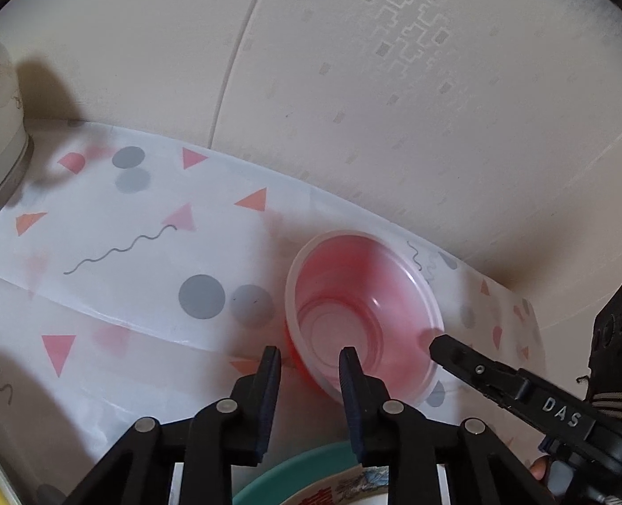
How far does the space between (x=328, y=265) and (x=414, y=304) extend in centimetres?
6.9

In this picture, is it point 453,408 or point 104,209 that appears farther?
point 453,408

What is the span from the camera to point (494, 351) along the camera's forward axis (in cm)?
26.6

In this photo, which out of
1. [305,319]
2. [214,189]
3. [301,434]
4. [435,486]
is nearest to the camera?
[435,486]

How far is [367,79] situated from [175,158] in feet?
0.580

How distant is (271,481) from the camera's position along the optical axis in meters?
0.110

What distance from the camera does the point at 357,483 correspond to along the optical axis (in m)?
0.108

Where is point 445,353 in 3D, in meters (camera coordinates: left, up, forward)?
(-0.083, -0.060, 0.143)

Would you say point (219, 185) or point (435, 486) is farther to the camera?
point (219, 185)

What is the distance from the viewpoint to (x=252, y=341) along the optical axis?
0.163 m

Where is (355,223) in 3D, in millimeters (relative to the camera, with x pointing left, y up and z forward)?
(-44, 28, 266)

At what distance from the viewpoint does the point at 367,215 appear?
282mm

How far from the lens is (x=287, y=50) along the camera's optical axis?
0.169 m

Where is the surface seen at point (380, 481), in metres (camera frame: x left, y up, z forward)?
(-0.041, -0.131, 0.113)

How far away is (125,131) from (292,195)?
184mm

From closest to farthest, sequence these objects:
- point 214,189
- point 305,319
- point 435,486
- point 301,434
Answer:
point 435,486
point 301,434
point 305,319
point 214,189

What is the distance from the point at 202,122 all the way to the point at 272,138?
0.069m

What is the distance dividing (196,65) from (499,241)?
0.426 m

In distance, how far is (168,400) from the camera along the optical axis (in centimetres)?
12.2

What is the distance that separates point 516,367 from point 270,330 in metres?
0.341

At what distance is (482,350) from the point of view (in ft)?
0.840

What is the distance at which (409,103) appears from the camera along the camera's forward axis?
0.200 metres

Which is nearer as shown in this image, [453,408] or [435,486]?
[435,486]
